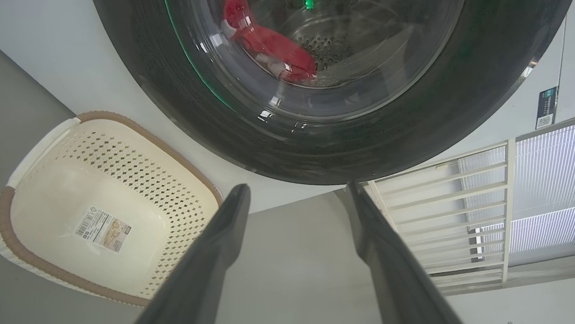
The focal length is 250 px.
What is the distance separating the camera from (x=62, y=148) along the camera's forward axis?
1.206 feet

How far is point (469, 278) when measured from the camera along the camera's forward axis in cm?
203.9

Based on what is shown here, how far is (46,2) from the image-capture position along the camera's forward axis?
0.299 metres

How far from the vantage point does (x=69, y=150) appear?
0.389 meters

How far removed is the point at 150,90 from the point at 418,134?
1.167ft

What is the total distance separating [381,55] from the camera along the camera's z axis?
0.345m

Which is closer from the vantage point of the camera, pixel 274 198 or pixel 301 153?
pixel 301 153

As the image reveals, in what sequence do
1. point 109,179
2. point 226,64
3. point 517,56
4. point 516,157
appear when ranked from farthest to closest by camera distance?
point 516,157
point 109,179
point 226,64
point 517,56

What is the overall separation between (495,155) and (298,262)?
1.092 metres

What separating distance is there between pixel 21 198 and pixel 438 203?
1.670 meters

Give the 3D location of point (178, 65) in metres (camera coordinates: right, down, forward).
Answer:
(-0.134, -0.118, 0.298)

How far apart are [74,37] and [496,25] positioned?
51.5 centimetres

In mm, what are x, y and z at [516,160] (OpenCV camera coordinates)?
(1239, -4, 1253)

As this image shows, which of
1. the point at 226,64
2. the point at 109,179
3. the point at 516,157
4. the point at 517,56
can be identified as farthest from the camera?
the point at 516,157

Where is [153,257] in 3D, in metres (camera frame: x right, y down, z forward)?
(-0.258, 0.184, 0.486)

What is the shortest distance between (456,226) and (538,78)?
5.176 feet

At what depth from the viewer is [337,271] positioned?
1.178m

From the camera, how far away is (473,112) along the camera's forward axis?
273 mm

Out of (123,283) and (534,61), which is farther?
(123,283)

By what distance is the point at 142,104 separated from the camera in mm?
391

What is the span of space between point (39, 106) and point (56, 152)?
119 millimetres

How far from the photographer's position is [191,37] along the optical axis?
0.298m
